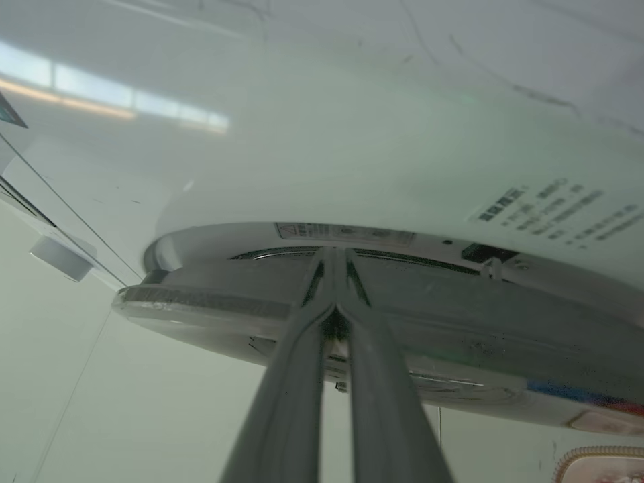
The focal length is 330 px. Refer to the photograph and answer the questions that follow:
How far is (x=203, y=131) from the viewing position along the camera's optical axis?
0.11 m

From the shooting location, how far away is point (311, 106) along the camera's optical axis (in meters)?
0.09

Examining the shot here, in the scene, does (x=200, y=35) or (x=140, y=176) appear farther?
(x=140, y=176)

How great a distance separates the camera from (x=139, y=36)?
8.3 centimetres

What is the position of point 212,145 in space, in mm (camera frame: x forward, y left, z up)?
(115, 38, 34)

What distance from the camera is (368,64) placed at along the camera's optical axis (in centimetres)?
7.9

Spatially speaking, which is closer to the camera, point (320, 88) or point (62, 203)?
point (320, 88)

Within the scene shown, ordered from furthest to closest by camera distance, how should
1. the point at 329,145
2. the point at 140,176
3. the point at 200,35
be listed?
1. the point at 140,176
2. the point at 329,145
3. the point at 200,35

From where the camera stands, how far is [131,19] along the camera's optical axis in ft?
0.26

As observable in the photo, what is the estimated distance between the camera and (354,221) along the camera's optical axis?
0.14 m

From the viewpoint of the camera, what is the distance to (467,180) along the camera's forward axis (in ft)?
0.34

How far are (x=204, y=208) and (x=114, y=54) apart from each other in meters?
0.08

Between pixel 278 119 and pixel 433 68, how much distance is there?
0.149 ft

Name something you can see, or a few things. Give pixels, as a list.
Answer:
- washing machine door (455,323)

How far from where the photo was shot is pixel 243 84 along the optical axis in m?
0.09

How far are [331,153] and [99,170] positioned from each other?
0.354 feet

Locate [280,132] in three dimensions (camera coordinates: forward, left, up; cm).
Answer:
(10.4, 1.3, 3.4)

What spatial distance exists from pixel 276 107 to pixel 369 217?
2.26 inches
